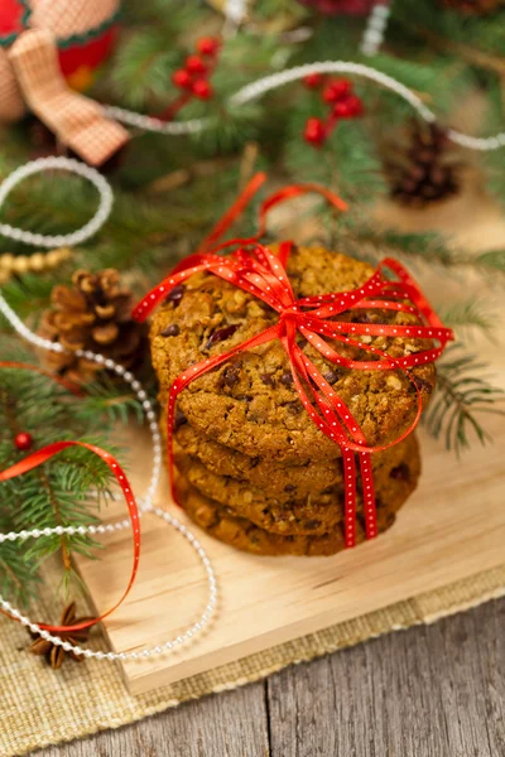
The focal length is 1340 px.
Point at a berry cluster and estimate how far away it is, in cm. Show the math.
Location: (195, 76)
Opposite edges: (168, 120), (216, 38)
Span in pixels = sqrt((216 - 168)^2 + (120 - 38)^2) = 95 px
Real span ≈ 3.5 cm
Depth = focal length * real span / span in pixels = 1340 * 3.5 / 95 = 49.4 cm
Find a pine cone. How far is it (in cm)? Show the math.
Location: (92, 326)
Opposite edges: (75, 380), (110, 269)
Span in pixels = sqrt((110 - 75)^2 + (380 - 269)^2) = 116 px
Real span ≈ 3.9 cm
Depth = focal length * real span / span in pixels = 1340 * 3.9 / 116 = 45.1 cm
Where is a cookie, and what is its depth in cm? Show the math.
Location: (267, 374)
Opposite edges: (153, 346), (433, 386)
Span in pixels = sqrt((433 - 153)^2 + (386 - 346)^2) = 283 px
Real span ≈ 8.4 cm
Depth = focal length * real span / span in pixels = 1340 * 8.4 / 283 = 39.8 cm
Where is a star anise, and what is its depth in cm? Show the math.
Location: (68, 636)
Opposite edges: (46, 660), (82, 617)
Span in pixels = sqrt((82 - 46)^2 + (660 - 617)^2) = 56 px
Real span ≈ 1.7 cm
Depth = focal length * real span / span in pixels = 1340 * 1.7 / 56 = 40.7 cm
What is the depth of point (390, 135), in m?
0.56
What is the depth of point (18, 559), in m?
0.42
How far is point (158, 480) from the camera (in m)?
0.44
